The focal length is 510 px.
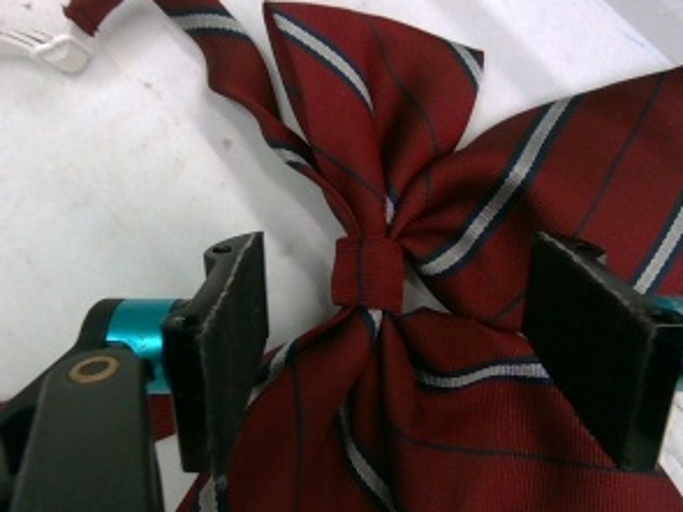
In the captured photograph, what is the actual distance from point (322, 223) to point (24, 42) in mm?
94

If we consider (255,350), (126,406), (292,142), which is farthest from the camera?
(292,142)

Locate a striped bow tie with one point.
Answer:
[503, 205]

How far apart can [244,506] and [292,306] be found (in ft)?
0.154

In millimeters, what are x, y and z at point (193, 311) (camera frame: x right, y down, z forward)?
(-20, 8, 69)

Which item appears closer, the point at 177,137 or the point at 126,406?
the point at 126,406

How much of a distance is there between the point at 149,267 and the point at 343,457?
0.064 meters

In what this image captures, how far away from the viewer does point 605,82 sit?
0.433ft

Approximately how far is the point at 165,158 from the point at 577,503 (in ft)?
0.410

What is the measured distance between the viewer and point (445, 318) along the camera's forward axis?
0.113 m

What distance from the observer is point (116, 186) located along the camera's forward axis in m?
0.127

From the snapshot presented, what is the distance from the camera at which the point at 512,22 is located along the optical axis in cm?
13.5

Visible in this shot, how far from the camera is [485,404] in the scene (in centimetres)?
11.4

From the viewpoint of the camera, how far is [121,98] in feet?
0.429

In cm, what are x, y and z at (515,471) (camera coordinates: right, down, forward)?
(3.9, 4.8, 11.2)

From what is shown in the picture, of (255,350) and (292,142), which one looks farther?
(292,142)

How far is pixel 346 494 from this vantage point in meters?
0.111

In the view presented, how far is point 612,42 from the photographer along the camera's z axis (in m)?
0.134
